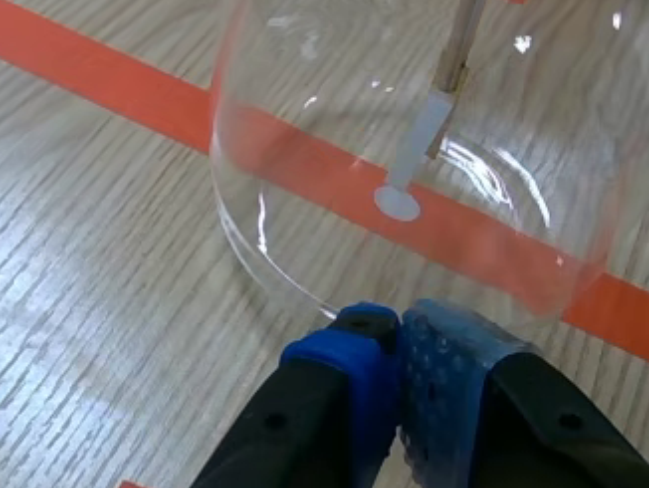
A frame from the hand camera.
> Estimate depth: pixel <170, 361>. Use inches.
About 6.7 in.
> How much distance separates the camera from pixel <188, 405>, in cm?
Approximately 16.6 cm.
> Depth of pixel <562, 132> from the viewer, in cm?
22.8 cm.
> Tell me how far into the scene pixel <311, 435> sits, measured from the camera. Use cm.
Depth: 8.9 cm.
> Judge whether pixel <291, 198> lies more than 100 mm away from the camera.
yes
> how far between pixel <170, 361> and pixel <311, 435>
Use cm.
I'd say 8.9 cm.
